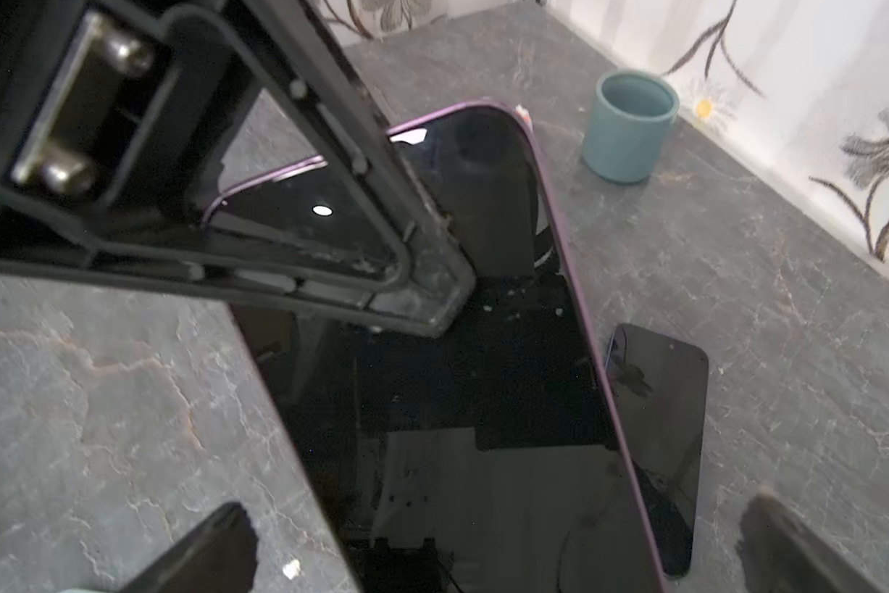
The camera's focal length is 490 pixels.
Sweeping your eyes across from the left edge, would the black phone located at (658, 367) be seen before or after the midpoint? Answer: after
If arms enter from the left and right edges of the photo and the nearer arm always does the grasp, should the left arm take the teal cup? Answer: no
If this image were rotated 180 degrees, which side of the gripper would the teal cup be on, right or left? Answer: left
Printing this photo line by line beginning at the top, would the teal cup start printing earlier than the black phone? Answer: yes
